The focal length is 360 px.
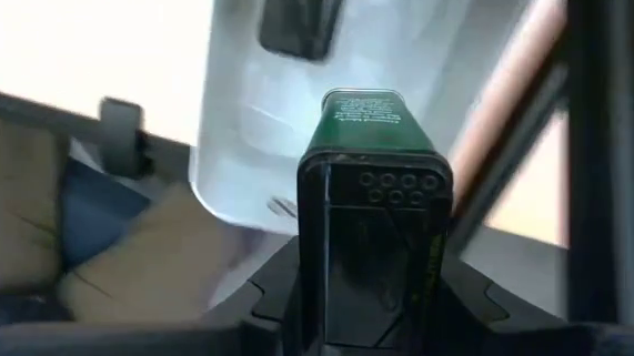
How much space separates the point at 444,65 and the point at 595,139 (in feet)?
0.425

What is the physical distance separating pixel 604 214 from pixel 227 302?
4.41 inches

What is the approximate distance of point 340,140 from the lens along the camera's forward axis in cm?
7.6

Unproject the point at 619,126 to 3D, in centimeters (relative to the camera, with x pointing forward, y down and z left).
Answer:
(11.2, -1.6, -9.6)

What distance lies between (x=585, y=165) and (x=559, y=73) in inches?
5.48

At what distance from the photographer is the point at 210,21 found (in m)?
0.142

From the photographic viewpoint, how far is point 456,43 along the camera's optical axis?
8.78 inches

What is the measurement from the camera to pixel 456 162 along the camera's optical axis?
25.6 cm

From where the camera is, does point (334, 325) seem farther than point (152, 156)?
No

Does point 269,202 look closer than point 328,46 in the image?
No

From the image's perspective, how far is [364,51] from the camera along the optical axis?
228 mm

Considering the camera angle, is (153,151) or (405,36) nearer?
(405,36)

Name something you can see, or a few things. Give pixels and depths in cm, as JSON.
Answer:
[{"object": "dark green-labelled jar", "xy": [374, 209], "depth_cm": 7.0}]

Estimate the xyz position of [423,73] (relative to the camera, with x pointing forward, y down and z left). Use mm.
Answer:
(234, -68, -70)

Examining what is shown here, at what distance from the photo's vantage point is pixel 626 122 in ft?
0.365

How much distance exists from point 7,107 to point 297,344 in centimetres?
28.4

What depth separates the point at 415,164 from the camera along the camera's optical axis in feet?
0.219

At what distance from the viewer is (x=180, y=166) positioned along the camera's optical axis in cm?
26.6
